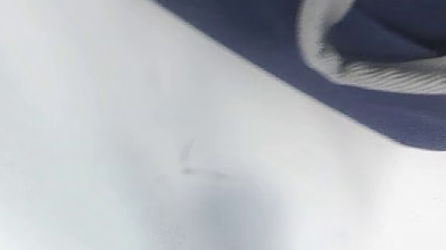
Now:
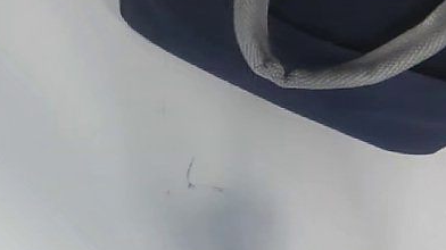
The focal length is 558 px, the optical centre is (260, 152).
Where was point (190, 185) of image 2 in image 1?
[188, 171]
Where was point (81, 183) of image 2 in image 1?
[56, 168]
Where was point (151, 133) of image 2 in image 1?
[141, 108]
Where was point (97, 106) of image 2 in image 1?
[75, 73]
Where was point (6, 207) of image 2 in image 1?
out of view
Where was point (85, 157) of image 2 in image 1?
[61, 136]
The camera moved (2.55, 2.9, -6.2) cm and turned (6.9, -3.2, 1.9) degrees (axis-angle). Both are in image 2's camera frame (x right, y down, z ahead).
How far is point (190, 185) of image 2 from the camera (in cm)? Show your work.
Same point in image 1: (188, 171)
Lens distortion: small
Corrected for the turn = (188, 171) rotated by (-6.9, 3.2, -1.9) degrees = (221, 240)
Shift in y = 240 - 185 = 55 px
Pixels from centre = 240 - 152 = 88 px
Depth = (focal length · move down - pixels from centre · move ahead) / shift = (558 · 2.9 - 88 · (-6.2)) / 55 = (1618.2 - (-545.6)) / 55 = 2163.8 / 55 = 39.3 cm
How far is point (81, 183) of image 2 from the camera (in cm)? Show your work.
Same point in image 1: (56, 168)
Lens distortion: small
Corrected for the turn = (56, 168) rotated by (-6.9, 3.2, -1.9) degrees = (90, 241)
Shift in y = 241 - 183 = 58 px
Pixels from centre = 241 - 152 = 89 px
Depth = (focal length · move down - pixels from centre · move ahead) / shift = (558 · 2.9 - 89 · (-6.2)) / 58 = (1618.2 - (-551.8)) / 58 = 2170 / 58 = 37.4 cm
